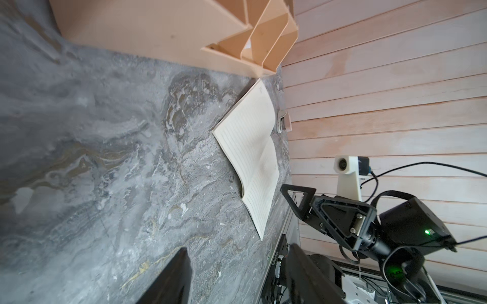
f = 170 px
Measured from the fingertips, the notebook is 21.7 cm away.
